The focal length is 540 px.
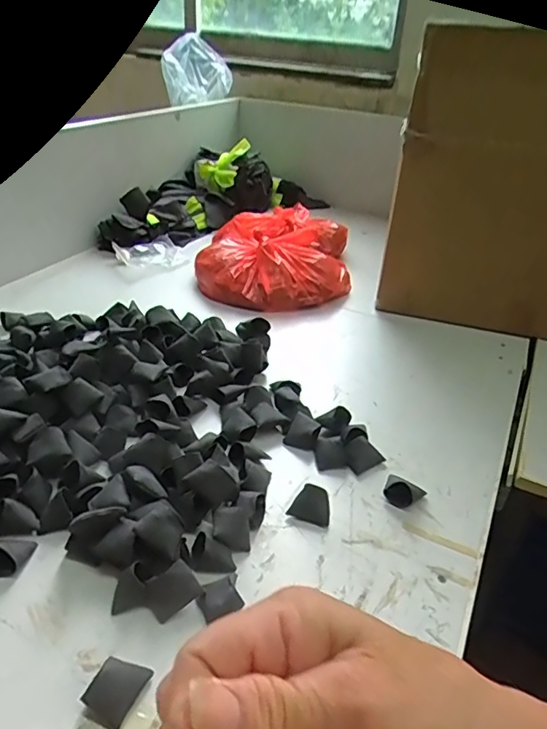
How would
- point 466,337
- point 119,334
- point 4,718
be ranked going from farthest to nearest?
1. point 466,337
2. point 119,334
3. point 4,718

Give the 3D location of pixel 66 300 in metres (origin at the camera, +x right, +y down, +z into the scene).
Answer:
(-0.370, -0.114, 0.958)

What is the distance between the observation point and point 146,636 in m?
0.451

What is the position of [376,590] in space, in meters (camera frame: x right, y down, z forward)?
(0.096, 0.210, 0.498)

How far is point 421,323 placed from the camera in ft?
3.144

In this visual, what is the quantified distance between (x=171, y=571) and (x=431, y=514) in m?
0.286

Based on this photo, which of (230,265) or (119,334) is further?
(230,265)

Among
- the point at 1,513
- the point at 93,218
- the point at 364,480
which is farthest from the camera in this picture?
the point at 93,218

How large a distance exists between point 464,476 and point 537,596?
1.588ft

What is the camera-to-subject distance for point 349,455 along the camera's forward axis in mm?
637

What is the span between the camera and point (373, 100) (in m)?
1.348

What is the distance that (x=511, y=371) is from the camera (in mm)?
836

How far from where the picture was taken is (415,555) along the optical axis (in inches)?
21.15

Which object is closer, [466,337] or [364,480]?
[364,480]

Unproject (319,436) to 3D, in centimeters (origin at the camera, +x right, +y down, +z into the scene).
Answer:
(5.9, 9.1, 67.9)

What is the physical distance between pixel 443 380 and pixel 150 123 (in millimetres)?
869

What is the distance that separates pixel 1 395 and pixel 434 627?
1.687 ft

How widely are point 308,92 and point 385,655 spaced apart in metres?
1.522

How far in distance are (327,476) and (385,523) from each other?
0.085 metres

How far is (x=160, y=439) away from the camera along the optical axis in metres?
0.577

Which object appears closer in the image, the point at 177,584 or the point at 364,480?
the point at 177,584

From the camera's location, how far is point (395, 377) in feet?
2.627

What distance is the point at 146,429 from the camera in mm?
596
